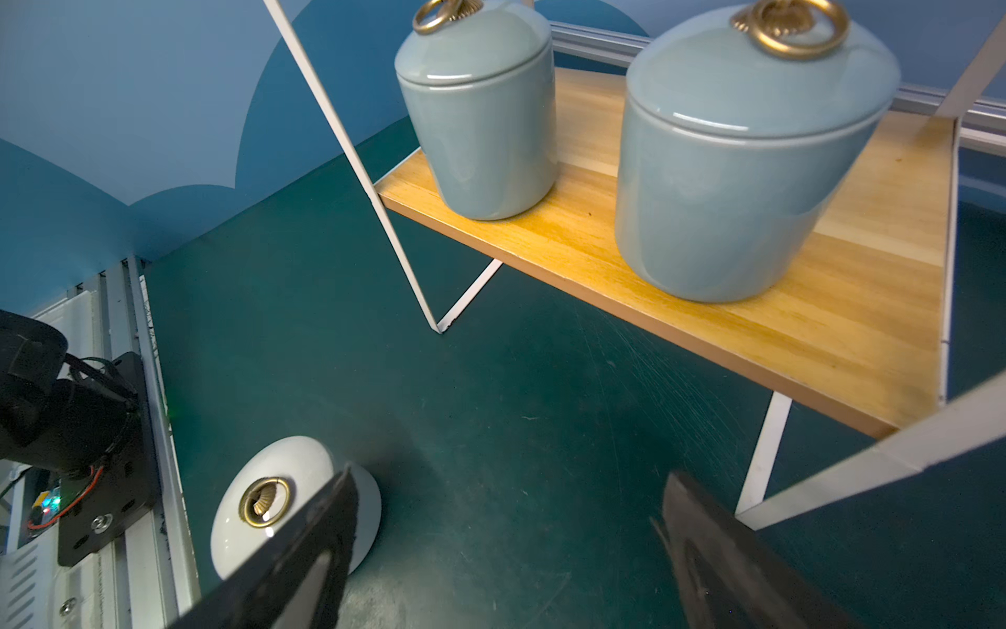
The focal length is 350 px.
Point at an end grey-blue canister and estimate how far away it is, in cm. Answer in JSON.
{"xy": [760, 95], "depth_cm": 9.9}
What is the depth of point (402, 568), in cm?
25.5
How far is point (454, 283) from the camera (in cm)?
41.3
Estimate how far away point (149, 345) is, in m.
0.425
